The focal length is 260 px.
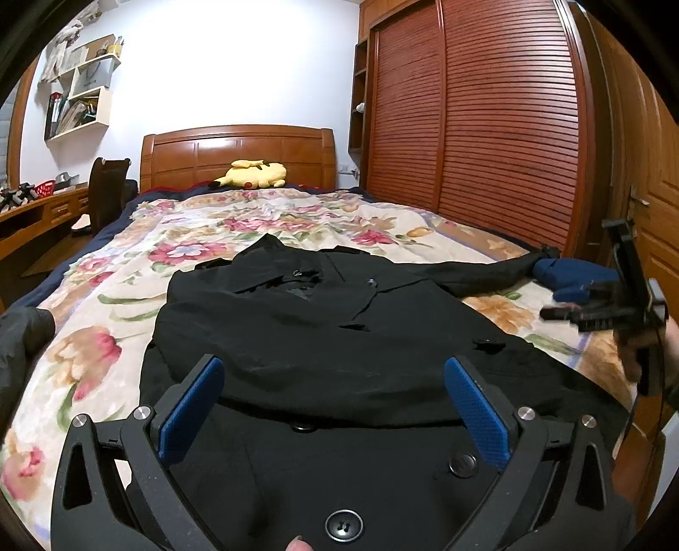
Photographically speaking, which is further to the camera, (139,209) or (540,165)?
(139,209)

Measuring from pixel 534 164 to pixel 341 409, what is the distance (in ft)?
3.068

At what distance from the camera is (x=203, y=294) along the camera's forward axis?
0.300 m

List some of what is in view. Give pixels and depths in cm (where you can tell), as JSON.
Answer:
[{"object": "wooden desk", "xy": [34, 220]}, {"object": "yellow plush toy", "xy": [255, 173], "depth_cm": 143.6}, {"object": "headboard", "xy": [238, 154], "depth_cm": 150.9}, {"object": "large black button", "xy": [344, 526]}, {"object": "slatted wardrobe doors", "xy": [480, 118], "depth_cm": 76.0}, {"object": "floral bedspread", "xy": [127, 271], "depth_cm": 43.7}]

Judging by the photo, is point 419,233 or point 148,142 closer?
point 419,233

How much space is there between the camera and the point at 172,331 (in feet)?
0.794

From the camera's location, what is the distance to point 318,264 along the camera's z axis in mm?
479

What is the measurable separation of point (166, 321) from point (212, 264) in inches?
8.31

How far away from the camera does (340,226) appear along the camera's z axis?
2.703ft

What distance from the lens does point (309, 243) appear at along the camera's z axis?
65.9 centimetres

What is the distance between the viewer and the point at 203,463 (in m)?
0.139

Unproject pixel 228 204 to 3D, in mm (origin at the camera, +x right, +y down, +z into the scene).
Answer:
(-515, -396, 1185)

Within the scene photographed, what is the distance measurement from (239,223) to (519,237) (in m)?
0.995

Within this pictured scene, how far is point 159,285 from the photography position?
40.1 centimetres

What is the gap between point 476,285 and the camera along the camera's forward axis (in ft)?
1.432

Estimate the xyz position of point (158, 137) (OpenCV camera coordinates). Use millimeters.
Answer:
(-1170, -983, 1253)

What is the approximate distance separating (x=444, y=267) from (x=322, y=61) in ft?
6.556

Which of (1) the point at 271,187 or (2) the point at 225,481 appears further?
(1) the point at 271,187
